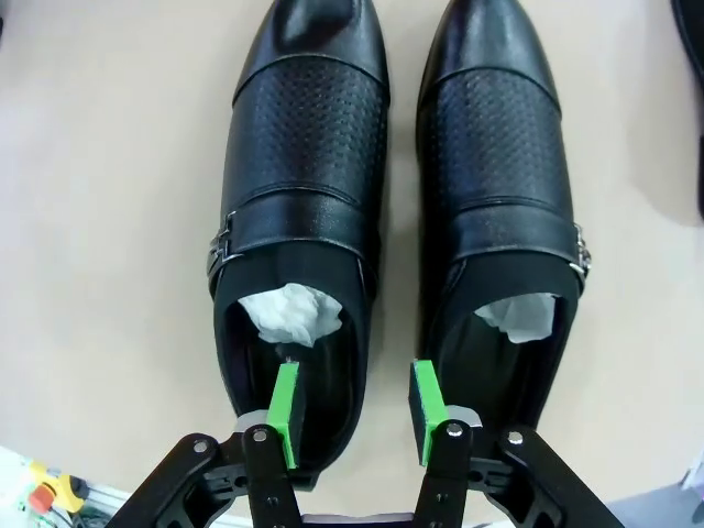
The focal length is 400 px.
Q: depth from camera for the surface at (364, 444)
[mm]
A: Estimated at 279 millimeters.
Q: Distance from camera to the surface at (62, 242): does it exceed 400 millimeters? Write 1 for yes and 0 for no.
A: 0
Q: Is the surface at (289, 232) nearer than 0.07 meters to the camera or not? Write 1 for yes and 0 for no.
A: 0
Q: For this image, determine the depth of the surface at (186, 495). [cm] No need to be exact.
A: Maybe 8 centimeters.
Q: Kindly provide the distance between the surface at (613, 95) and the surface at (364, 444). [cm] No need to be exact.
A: Roughly 31 centimeters in a straight line.
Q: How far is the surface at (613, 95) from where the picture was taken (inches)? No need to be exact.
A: It's about 8 inches away.
